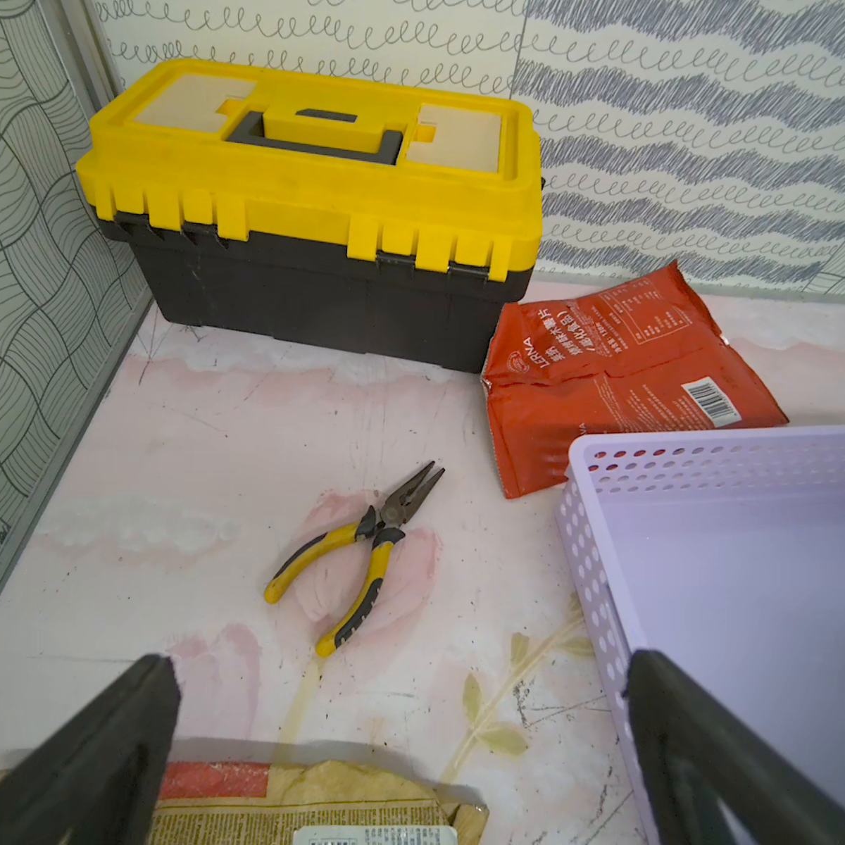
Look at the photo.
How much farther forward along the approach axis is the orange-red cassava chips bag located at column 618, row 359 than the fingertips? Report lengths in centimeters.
37.5 cm
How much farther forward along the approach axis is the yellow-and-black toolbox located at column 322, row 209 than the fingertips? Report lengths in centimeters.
30.5 cm
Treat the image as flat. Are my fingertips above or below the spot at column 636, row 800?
above
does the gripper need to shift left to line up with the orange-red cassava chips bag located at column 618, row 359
no
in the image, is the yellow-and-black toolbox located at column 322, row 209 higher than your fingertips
yes
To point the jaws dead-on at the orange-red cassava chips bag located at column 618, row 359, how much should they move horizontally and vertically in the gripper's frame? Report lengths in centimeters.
right: 21.4 cm; down: 8.0 cm
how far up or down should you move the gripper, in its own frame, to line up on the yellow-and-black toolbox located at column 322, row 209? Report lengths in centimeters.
up: 5.5 cm
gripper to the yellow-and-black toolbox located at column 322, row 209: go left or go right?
left
